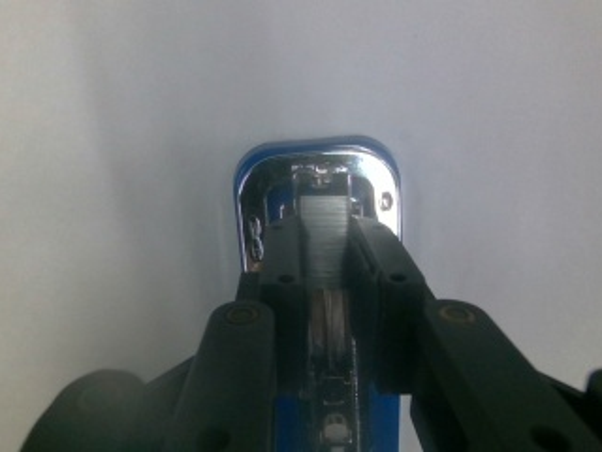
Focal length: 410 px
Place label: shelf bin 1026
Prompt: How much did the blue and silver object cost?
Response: Can't tell from the photo.

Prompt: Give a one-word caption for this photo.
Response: Gripping

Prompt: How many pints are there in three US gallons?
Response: There are 24 pints in three US gallons.

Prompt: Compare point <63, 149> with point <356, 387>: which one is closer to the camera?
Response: Point <356, 387> is closer.

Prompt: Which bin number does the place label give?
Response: Bin 1026

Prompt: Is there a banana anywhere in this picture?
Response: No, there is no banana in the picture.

